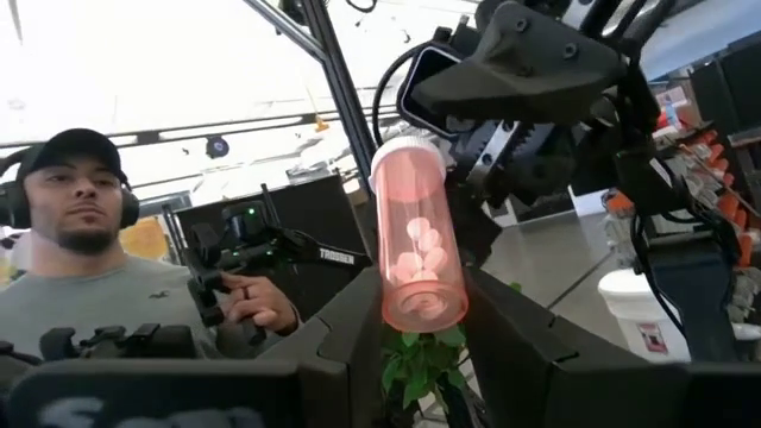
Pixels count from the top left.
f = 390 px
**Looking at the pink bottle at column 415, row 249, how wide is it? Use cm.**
That'd be about 2.2 centimetres.

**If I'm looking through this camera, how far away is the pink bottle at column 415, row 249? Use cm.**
Around 10.2 centimetres.

